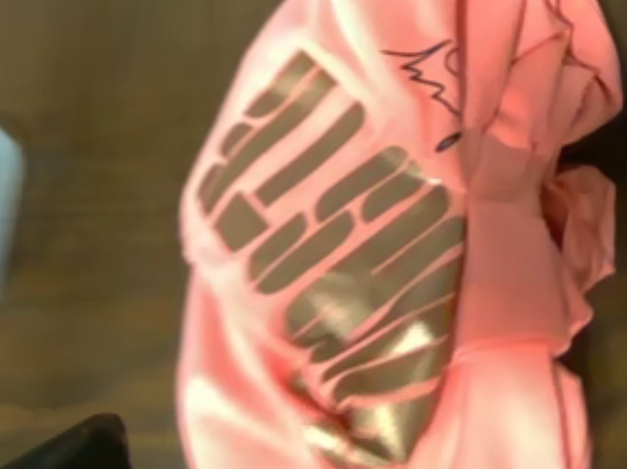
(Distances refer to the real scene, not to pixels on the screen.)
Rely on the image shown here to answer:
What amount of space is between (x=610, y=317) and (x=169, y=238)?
6.45 inches

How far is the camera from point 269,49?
24.9 centimetres

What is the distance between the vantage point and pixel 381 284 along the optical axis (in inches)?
8.16

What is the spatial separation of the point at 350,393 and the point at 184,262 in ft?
0.331

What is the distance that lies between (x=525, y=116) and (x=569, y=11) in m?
0.051

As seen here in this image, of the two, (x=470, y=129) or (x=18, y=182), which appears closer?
(x=470, y=129)

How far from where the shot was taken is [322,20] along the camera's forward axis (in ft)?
0.786

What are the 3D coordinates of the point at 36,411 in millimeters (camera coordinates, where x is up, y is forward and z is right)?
(-63, 274, -97)

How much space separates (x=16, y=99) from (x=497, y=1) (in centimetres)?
19.9

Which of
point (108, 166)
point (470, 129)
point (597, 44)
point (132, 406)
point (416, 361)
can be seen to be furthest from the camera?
point (108, 166)

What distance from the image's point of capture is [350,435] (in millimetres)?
202

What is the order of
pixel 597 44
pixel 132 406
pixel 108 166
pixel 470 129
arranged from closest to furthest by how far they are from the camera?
1. pixel 470 129
2. pixel 597 44
3. pixel 132 406
4. pixel 108 166

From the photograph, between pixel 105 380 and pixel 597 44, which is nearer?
pixel 597 44

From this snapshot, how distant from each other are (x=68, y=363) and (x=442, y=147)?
0.158 m

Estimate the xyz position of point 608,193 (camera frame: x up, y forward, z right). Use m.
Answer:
(0.015, 0.237, 0.104)

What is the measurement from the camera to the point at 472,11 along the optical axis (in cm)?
22.9

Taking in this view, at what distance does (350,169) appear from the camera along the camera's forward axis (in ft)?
0.733

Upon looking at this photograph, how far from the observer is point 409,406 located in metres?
0.195

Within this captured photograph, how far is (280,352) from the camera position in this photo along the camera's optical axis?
0.209 metres

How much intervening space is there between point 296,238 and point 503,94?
0.270ft

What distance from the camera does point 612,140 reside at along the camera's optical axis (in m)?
0.244

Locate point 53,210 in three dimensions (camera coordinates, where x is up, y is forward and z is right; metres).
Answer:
(0.010, 0.294, -0.098)
